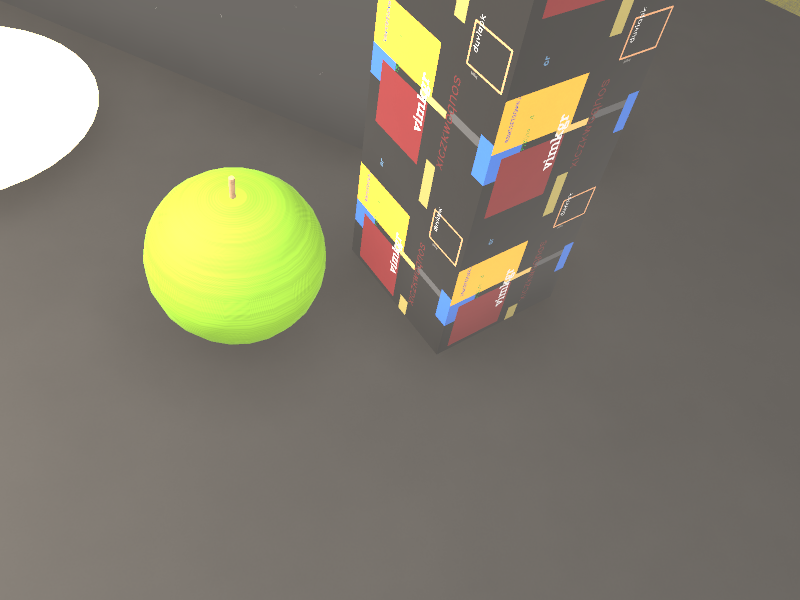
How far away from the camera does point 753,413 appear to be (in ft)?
1.18

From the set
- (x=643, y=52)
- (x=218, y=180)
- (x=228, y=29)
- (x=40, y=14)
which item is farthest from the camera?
(x=40, y=14)

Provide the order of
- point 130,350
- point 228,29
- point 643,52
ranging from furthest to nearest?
1. point 228,29
2. point 130,350
3. point 643,52

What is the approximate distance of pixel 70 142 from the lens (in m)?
0.40

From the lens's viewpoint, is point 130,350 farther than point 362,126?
No

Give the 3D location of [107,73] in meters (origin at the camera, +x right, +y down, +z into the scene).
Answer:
(-0.174, -0.135, 0.459)

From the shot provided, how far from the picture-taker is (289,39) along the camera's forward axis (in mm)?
411

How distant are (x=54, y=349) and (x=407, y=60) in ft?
0.64

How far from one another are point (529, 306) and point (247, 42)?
0.694ft

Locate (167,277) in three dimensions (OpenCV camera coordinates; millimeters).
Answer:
(-92, -9, 306)

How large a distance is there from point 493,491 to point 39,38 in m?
0.36

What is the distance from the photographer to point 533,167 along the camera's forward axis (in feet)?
0.94

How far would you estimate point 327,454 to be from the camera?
32.2 cm

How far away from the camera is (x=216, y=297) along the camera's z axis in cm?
30.3

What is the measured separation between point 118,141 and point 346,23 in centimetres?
14.2

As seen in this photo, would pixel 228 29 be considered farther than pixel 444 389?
Yes

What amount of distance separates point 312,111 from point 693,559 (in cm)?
30.0

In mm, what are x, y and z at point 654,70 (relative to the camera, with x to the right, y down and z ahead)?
(175, -158, 530)

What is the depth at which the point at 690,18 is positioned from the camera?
0.58 metres

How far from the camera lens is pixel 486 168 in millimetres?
270

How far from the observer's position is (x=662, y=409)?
356 millimetres

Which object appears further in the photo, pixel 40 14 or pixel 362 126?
pixel 40 14

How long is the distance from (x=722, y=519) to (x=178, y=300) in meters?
0.24
